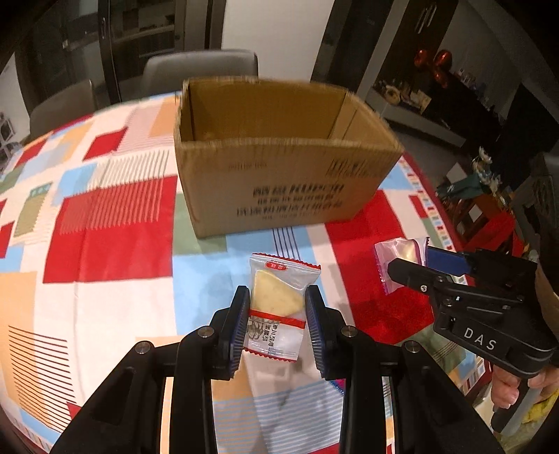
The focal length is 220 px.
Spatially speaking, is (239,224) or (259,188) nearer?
(259,188)

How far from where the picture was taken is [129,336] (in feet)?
0.628

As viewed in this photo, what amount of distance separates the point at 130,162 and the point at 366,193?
0.401 meters

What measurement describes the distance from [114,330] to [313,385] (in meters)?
0.250

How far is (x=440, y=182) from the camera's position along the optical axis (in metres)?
1.837

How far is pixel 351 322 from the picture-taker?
25.0cm

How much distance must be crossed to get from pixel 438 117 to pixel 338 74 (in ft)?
5.344

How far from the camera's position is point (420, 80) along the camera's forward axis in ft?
5.267

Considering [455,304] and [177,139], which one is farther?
[177,139]

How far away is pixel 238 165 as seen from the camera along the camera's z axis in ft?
0.556

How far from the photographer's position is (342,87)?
2.476m

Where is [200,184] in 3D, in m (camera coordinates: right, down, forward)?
(-0.067, -0.046, 0.177)

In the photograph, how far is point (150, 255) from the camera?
0.805ft

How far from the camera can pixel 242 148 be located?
153mm

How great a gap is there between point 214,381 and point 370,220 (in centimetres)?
32.7

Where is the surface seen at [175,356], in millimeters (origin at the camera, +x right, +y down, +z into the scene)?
(-38, 45, 65)

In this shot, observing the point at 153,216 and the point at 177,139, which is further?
the point at 153,216

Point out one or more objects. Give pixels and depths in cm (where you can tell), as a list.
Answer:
- dark sideboard (454, 105)
- clear red-trimmed snack packet (280, 307)
- open cardboard box (280, 168): 18.4 cm
